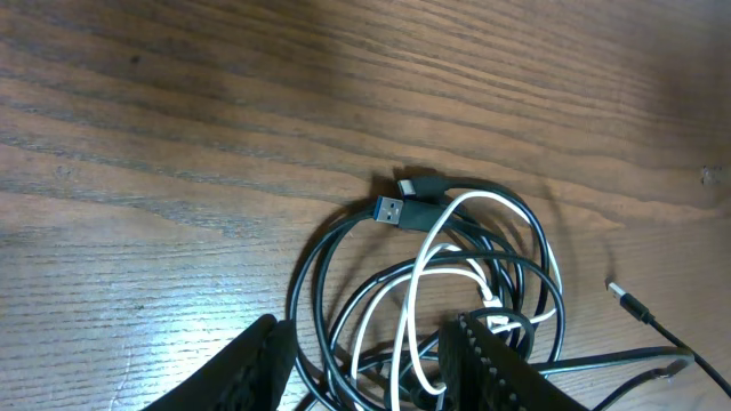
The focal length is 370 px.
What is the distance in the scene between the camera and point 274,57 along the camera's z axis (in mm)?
160

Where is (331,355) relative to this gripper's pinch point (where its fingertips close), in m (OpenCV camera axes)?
(-0.017, 0.040, 0.086)

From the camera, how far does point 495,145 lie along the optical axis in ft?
0.717

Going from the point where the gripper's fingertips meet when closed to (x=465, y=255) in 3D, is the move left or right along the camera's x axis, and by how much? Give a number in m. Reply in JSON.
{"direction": "right", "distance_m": 0.054}

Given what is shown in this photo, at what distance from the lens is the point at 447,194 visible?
0.678 feet

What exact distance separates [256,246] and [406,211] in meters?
0.073

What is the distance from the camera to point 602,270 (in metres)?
0.281

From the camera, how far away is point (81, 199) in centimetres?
13.8

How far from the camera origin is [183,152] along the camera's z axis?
150 millimetres

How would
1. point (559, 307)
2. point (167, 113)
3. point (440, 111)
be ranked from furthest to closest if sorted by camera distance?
1. point (559, 307)
2. point (440, 111)
3. point (167, 113)

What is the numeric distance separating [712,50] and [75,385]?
47.0cm

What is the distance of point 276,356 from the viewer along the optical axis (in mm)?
93

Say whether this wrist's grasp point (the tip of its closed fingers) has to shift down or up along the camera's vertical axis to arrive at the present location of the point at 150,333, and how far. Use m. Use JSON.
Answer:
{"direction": "down", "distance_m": 0.020}

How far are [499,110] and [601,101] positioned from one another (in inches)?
3.64

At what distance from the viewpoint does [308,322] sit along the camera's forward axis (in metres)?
0.185

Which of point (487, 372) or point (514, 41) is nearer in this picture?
point (487, 372)

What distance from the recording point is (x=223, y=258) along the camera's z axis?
16.3 centimetres

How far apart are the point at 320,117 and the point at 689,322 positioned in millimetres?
405

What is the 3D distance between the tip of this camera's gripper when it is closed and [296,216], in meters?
0.090

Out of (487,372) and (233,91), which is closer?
(487,372)

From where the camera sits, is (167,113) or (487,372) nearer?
(487,372)

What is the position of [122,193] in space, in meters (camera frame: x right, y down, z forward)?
(-0.096, -0.005, 0.143)

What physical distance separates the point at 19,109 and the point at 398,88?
0.150 meters

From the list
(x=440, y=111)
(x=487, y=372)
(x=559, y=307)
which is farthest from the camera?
(x=559, y=307)

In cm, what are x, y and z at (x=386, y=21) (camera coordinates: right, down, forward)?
(0.9, -9.0, 17.9)

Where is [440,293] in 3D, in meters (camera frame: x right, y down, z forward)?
(0.042, 0.052, 0.217)

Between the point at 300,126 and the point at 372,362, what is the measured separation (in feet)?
0.421
